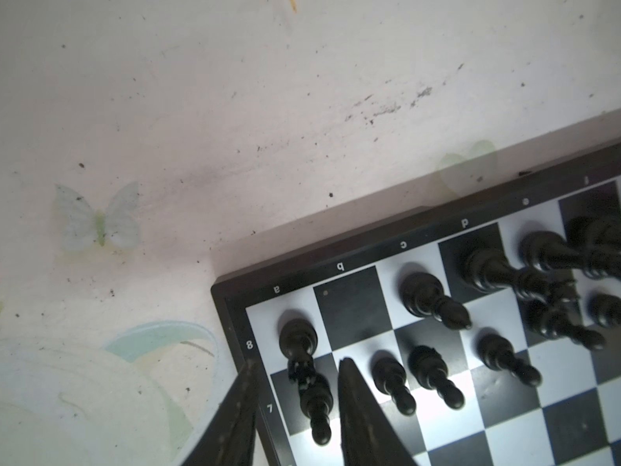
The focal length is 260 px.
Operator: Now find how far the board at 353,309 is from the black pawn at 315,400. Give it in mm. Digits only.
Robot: 44
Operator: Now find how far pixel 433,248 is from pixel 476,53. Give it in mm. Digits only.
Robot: 100
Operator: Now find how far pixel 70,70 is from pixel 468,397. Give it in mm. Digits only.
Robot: 250
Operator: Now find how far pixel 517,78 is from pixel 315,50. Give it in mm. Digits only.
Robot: 110
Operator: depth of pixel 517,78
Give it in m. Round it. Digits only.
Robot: 0.14
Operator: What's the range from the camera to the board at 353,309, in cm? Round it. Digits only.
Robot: 13
